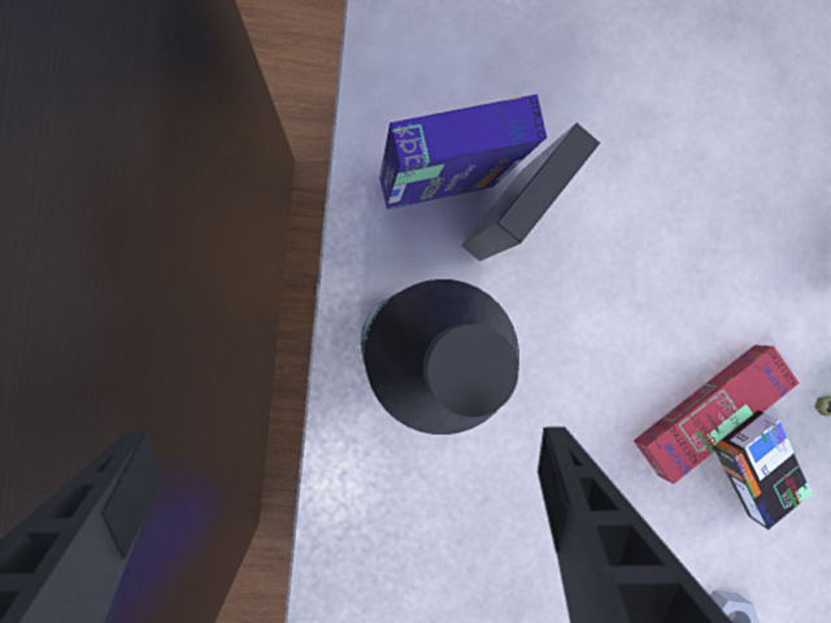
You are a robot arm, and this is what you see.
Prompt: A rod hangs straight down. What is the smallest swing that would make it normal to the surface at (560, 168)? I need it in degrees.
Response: 0 degrees.

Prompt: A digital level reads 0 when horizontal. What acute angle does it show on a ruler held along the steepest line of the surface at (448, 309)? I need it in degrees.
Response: 64 degrees.

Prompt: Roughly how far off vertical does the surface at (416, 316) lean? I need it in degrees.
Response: 26 degrees.

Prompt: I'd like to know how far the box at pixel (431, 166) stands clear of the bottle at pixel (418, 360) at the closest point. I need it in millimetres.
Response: 58 millimeters.

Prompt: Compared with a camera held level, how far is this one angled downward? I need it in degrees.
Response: 84 degrees.

